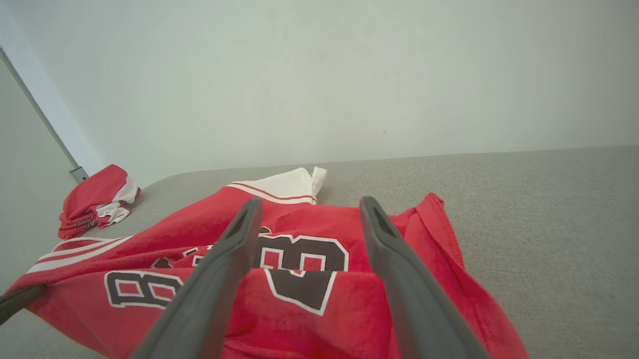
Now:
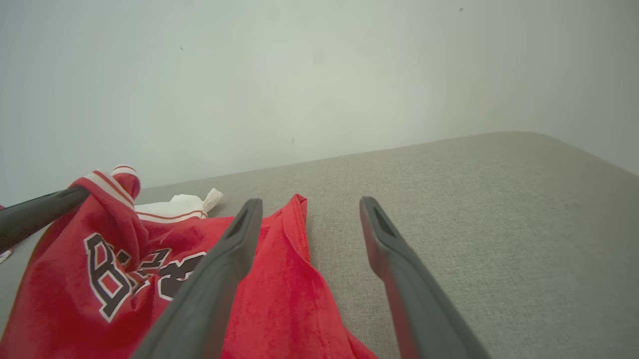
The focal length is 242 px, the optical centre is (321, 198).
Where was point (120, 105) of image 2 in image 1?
[224, 88]
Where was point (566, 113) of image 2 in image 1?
out of view
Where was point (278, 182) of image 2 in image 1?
[381, 177]
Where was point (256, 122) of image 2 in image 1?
[350, 112]
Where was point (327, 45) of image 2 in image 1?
[445, 30]
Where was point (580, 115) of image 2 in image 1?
out of view
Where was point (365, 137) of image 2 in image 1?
[472, 136]
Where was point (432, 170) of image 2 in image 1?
[585, 185]
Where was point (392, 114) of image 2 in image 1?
[511, 112]
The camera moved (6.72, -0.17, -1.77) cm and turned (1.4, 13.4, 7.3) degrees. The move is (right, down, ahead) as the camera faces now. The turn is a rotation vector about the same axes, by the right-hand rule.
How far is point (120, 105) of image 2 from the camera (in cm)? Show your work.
Match in image 1: (224, 88)
Lens distortion: too large to triangulate
Depth by eye ≈ 56.8 cm
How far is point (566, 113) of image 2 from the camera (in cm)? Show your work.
Match in image 1: out of view, so can't triangulate
Depth by eye ≈ 51.7 cm
